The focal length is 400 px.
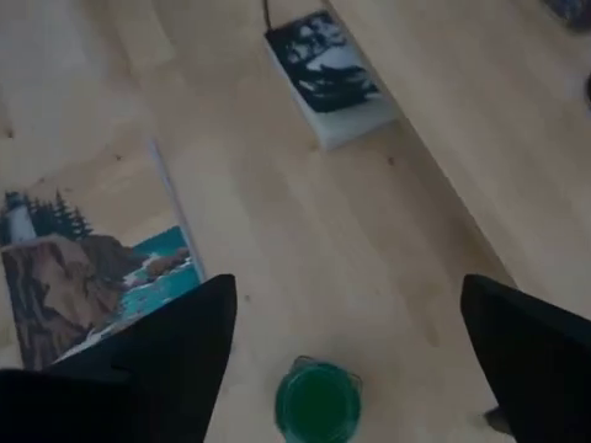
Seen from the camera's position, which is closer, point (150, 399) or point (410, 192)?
point (150, 399)

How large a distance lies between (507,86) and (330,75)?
19.1 cm

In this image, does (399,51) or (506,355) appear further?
(399,51)

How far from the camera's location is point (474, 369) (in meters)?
0.300

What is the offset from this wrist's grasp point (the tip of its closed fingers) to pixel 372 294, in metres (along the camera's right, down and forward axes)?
(0.048, 0.041, 0.216)

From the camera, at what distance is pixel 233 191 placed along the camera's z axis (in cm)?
36.4

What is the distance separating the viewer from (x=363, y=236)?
0.342 m

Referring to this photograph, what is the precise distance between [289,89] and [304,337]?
0.236 m

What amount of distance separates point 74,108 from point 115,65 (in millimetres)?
61

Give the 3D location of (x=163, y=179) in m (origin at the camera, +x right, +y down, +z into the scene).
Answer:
(-0.115, -0.037, 0.355)

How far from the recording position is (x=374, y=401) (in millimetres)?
298

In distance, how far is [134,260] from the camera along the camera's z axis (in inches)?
13.20

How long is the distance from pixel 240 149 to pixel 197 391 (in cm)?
31.4

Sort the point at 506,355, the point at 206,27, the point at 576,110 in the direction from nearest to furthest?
the point at 506,355
the point at 576,110
the point at 206,27

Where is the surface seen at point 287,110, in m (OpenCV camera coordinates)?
(-0.007, -0.107, 0.388)

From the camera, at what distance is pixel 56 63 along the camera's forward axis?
16.80 inches

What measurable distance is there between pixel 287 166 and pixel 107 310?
0.192 m

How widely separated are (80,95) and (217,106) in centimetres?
14.2

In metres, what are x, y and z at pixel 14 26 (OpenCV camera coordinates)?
(-0.307, -0.213, 0.448)

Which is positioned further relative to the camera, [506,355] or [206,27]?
[206,27]

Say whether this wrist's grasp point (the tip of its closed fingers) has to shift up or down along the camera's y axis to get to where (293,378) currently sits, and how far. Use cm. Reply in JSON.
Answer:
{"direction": "down", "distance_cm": 6.3}

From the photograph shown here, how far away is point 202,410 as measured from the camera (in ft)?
0.278

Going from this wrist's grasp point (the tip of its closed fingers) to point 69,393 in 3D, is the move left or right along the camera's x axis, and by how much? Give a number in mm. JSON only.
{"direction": "left", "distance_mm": 40}

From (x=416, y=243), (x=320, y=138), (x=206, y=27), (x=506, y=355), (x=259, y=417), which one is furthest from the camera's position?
(x=206, y=27)

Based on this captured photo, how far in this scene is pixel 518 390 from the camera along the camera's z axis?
0.262 ft

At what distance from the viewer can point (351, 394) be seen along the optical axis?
204 mm

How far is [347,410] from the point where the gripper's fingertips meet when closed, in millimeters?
121
